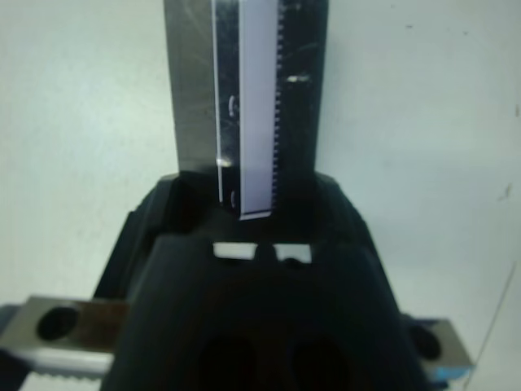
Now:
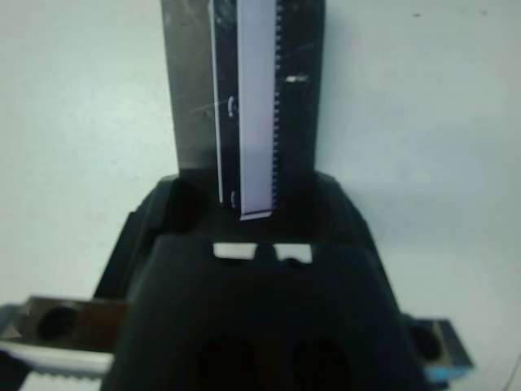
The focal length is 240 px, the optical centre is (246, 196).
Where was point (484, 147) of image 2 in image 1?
[456, 140]
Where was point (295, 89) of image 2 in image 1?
moved
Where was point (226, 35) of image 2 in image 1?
moved
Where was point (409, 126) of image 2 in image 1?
[396, 112]
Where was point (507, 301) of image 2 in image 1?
[468, 284]
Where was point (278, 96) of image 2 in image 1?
moved
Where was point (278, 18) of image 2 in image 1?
moved
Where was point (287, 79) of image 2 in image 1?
moved
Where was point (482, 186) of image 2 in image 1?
[452, 174]
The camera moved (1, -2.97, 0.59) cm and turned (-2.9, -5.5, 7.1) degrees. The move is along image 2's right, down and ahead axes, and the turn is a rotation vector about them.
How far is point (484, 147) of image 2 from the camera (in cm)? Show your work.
In image 1: (456, 140)
Lens distortion: too large to triangulate
Depth ≈ 11.7 cm
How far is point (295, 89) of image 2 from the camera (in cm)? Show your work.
In image 1: it moved, so can't triangulate
Depth ≈ 8.7 cm
